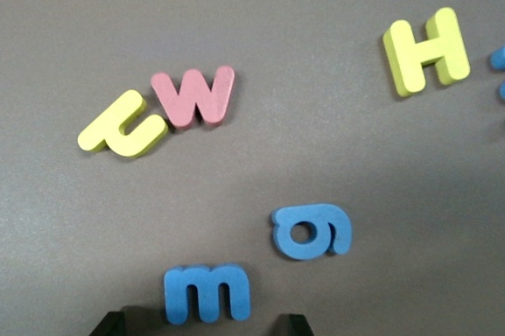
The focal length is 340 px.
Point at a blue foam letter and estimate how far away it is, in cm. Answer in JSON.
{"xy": [331, 225], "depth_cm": 14.9}
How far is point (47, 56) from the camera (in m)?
0.151
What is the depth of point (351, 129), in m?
0.154
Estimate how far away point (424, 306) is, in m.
0.156
